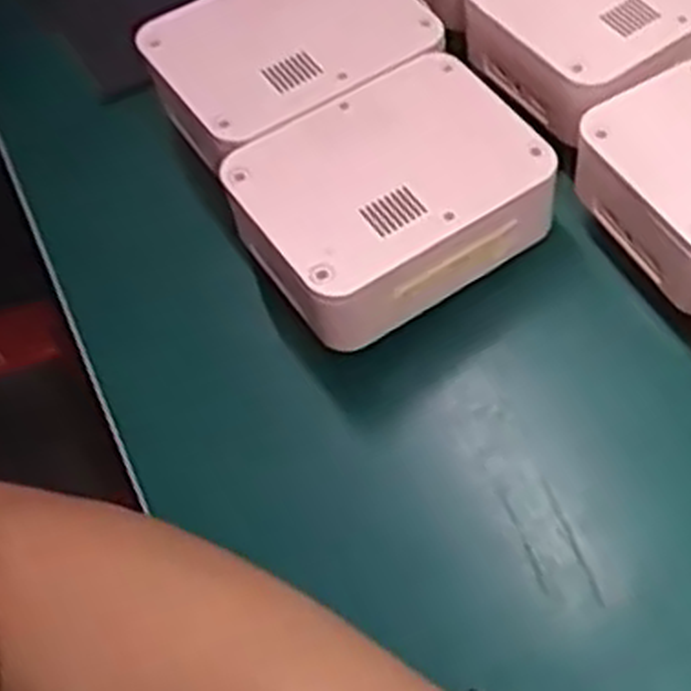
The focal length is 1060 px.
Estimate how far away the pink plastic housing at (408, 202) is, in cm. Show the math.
Opposite edges: (263, 270), (520, 117)
Physical size ~ 13.7 cm
Apparent size = sqrt((520 - 263)**2 + (270 - 117)**2) = 299 px
Distance = focal length * physical size / apparent size = 1060 * 13.7 / 299 = 48.6 cm
